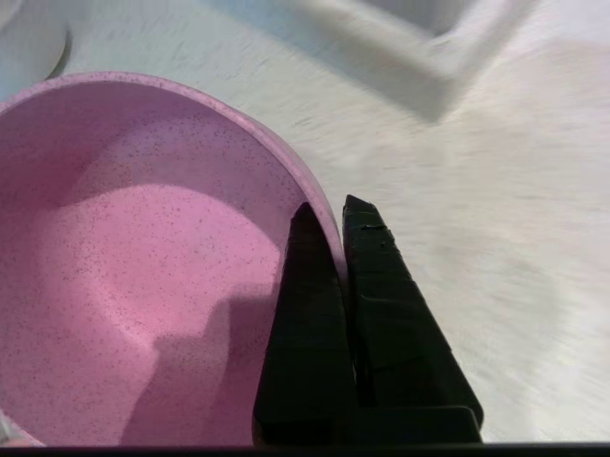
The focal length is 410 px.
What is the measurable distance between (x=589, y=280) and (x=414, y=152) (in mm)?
122

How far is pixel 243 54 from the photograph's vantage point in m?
0.31

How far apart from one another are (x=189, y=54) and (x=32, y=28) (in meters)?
0.11

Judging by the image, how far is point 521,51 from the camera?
0.28m

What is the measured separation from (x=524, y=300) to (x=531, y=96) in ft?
0.45

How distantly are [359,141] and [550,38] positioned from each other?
15.4 centimetres

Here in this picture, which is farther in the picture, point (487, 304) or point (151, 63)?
point (151, 63)

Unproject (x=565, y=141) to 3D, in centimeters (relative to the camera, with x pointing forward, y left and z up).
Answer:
(26.6, -16.4, 5.5)

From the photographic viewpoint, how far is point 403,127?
0.895ft

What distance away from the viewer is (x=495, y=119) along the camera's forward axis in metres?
0.27

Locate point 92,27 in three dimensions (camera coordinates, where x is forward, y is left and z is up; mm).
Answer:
(337, 176, 166)

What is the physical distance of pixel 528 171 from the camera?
0.849 feet

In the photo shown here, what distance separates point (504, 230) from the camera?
9.62 inches

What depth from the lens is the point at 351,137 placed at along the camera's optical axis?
0.27 metres

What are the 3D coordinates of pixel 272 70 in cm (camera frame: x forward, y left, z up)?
(30.0, 2.4, 11.5)

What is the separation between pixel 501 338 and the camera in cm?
22.2

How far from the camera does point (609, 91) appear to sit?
27.7 cm

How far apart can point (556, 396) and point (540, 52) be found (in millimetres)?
221

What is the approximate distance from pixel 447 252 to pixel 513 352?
6.2 cm
